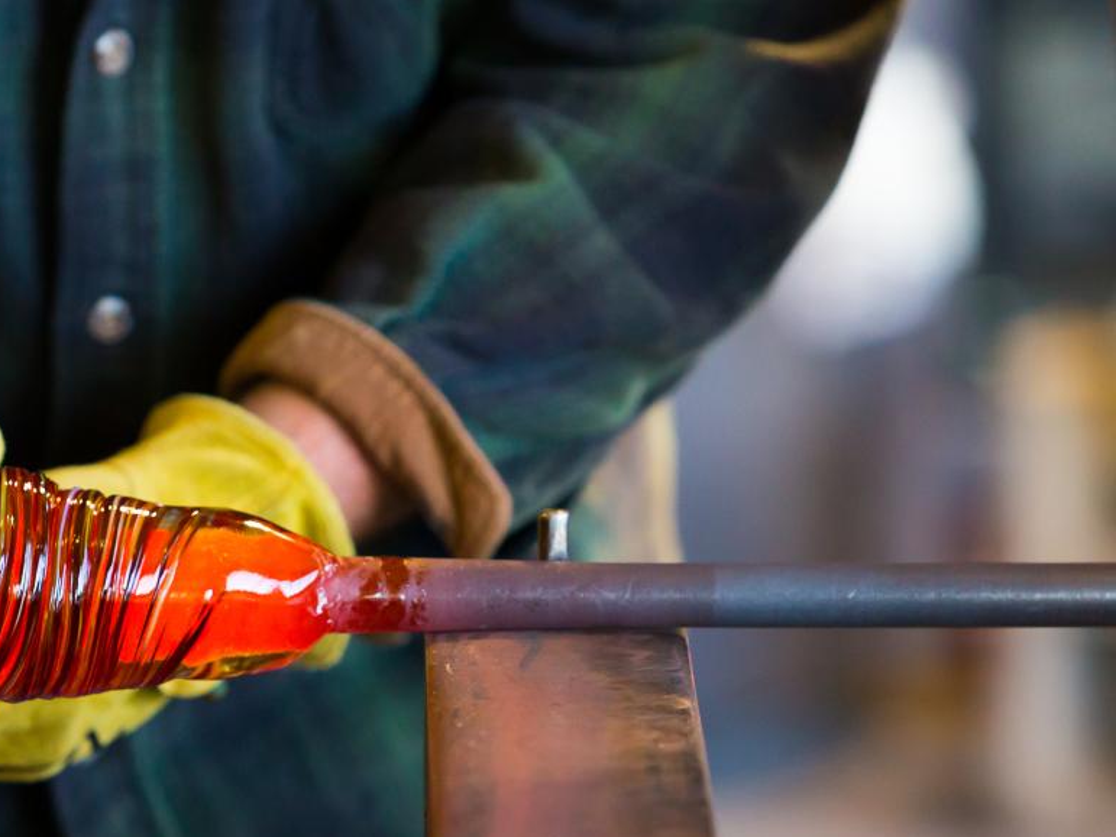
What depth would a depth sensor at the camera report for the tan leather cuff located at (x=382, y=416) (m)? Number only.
1.049
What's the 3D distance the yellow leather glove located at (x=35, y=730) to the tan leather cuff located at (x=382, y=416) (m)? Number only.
0.166
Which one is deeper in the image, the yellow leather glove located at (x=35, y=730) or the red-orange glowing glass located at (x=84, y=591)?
yellow leather glove
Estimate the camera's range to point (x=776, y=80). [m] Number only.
1.112
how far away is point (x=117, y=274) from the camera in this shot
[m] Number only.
1.115
